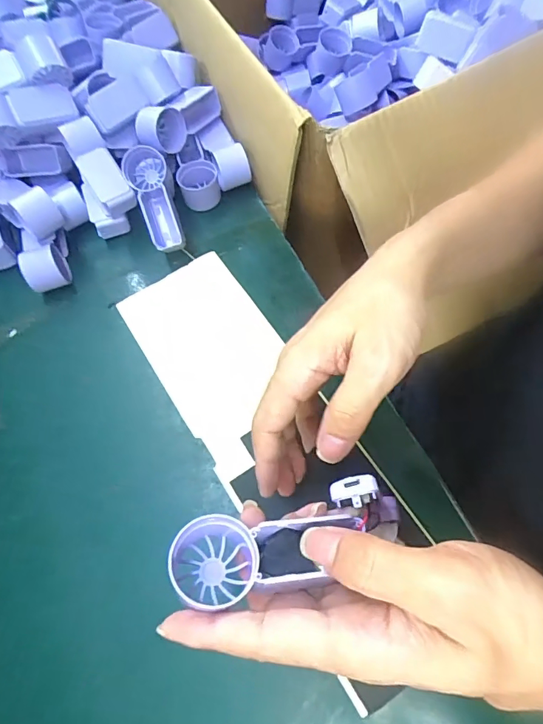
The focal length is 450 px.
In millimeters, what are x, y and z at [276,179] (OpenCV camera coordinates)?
(4, -176, 435)

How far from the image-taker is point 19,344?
16.48 inches

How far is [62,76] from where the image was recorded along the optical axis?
16.61 inches

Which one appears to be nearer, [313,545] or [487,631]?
[487,631]

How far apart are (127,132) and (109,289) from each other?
0.527 feet

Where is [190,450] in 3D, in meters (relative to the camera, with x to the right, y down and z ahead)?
(-0.066, 0.072, 0.365)

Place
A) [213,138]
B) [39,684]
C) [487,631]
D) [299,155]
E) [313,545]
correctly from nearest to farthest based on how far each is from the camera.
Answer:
1. [487,631]
2. [313,545]
3. [39,684]
4. [299,155]
5. [213,138]

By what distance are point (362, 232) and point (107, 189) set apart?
9.92 inches

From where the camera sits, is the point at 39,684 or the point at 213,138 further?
the point at 213,138

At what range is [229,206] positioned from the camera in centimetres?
46.3

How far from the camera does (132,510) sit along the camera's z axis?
0.348 m

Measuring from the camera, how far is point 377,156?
357mm

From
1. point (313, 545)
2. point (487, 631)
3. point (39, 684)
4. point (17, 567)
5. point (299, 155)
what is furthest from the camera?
point (299, 155)

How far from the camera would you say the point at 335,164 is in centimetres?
35.6

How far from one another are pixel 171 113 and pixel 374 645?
1.517ft

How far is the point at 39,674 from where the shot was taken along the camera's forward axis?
307 millimetres

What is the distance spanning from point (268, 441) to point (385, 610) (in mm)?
109

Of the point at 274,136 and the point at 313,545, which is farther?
the point at 274,136

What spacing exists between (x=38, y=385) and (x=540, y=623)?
39.1 centimetres

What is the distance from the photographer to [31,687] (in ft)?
0.997

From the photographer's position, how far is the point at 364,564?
183mm

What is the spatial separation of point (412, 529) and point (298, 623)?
0.168 metres

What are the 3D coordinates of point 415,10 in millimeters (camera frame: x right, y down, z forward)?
(178, -434, 557)
